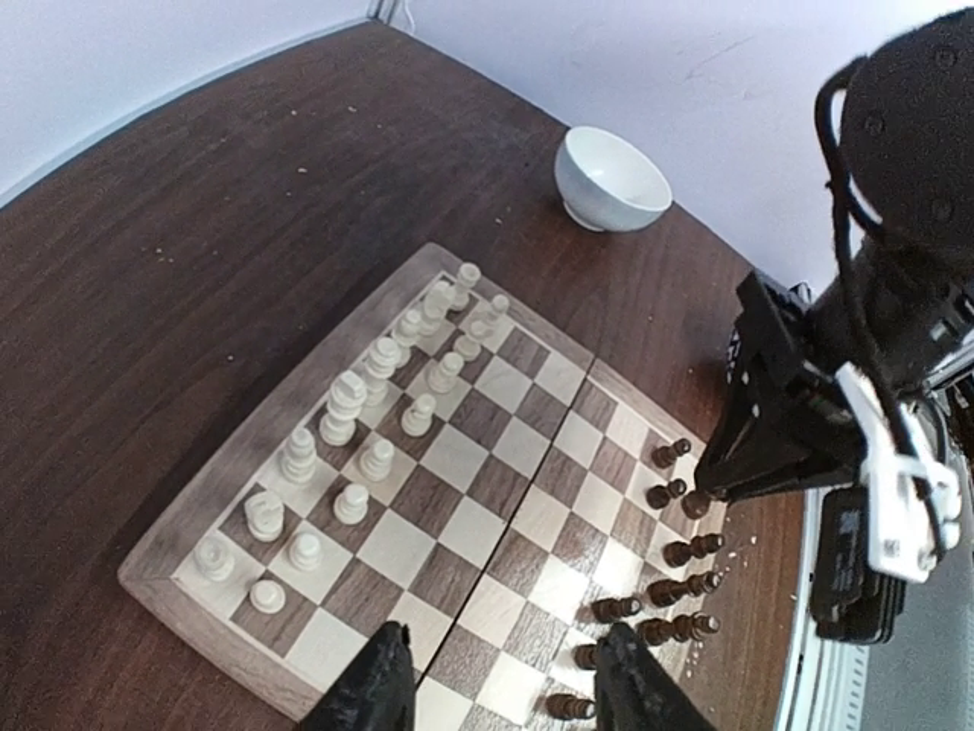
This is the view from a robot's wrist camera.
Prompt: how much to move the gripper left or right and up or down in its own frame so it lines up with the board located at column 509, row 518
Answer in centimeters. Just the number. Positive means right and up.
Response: [0.2, -9.4]

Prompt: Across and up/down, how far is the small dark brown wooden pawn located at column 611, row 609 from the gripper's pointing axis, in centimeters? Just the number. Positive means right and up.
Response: [5.8, -13.3]

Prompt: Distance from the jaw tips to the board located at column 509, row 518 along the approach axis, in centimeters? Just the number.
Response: 15.4

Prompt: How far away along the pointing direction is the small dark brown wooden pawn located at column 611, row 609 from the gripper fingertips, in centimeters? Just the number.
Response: 12.0

